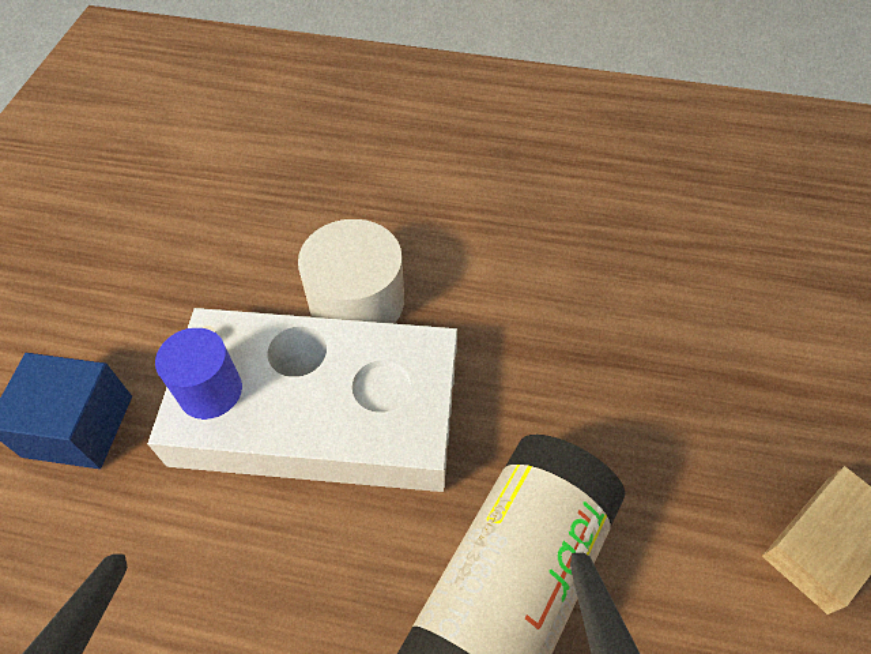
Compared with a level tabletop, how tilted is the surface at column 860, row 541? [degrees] 0 deg
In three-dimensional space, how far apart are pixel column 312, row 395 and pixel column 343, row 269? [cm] 6.4 centimeters
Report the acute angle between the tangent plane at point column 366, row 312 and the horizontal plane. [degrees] 90 deg
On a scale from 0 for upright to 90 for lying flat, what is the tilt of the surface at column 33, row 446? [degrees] 0 deg
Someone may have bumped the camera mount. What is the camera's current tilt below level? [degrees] 57 deg
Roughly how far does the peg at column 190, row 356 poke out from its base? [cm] 2.9 centimeters
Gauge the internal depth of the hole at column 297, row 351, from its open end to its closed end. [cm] 2.3 centimeters
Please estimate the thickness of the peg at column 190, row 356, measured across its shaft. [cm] 2.8 centimeters
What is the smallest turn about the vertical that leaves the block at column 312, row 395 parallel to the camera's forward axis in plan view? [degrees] 85 deg
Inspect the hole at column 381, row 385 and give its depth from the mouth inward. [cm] 0.6 centimeters
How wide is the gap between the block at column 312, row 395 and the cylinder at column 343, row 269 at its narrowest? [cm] 0.4 centimeters
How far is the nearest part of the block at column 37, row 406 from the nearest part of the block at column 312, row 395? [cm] 2.7 centimeters
